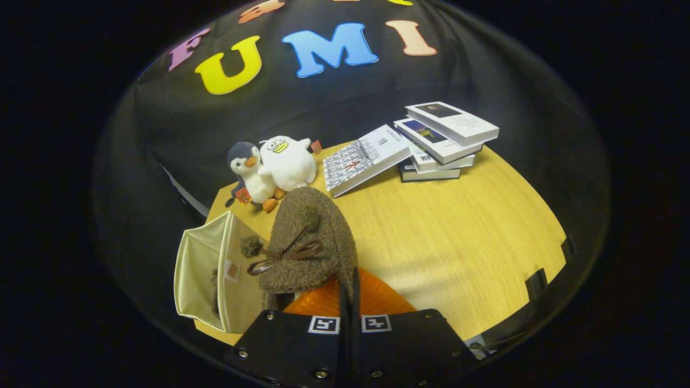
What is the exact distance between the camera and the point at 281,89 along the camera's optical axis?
1.773 ft

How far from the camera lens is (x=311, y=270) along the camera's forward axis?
0.12 metres

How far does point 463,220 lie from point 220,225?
1.710 feet

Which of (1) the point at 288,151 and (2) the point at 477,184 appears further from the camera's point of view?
(1) the point at 288,151

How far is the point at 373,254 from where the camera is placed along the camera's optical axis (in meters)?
0.34

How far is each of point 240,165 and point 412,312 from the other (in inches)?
20.06

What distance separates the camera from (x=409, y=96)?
639 millimetres

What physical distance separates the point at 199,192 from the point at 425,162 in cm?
113.3

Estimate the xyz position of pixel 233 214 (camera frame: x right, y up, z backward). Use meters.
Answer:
(-0.220, -0.030, -0.283)

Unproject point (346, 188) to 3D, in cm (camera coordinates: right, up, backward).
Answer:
(-0.9, 3.5, -45.2)

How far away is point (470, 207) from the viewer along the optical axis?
0.34 metres

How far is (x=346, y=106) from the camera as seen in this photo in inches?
25.84

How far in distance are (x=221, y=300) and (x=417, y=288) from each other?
327mm

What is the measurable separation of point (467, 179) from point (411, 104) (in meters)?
0.53

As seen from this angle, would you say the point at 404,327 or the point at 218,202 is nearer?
the point at 404,327

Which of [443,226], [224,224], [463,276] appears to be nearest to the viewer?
[463,276]

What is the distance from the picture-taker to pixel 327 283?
11.6 centimetres

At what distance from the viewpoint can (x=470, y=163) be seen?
0.37 metres

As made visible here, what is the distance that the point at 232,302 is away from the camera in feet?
0.58

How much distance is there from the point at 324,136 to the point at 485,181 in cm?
66.7

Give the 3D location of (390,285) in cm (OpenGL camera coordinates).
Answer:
(7.6, -18.2, -29.2)

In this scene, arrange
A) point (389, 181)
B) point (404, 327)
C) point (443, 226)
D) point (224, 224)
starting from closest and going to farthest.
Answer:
point (404, 327) < point (224, 224) < point (443, 226) < point (389, 181)

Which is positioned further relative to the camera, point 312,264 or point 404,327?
point 312,264
